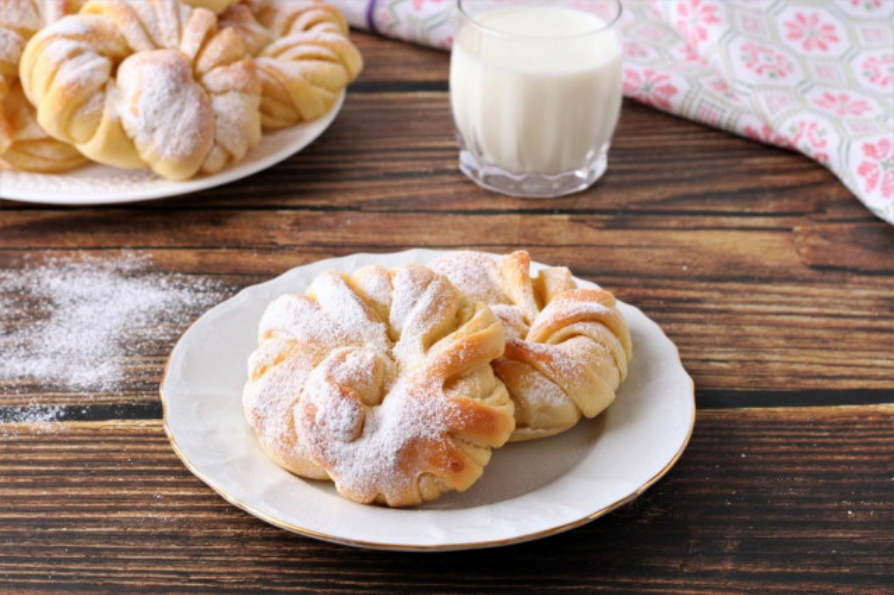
How long do you think the white ceramic plate at (450,518) is?
A) 10.2cm
B) 19.4cm
B
Depth reading at the golden brown pastry at (380,384)?
A) 19.8cm
B) 11.4cm
C) 34.2cm
D) 59.2cm
D
Determine the physical width of the golden brown pastry at (380,384).
A) 4.6cm
B) 21.0cm
C) 9.9cm
C
Guess how far the white ceramic plate at (450,518) is from the lens.
A) 57.8cm
B) 28.8cm
A
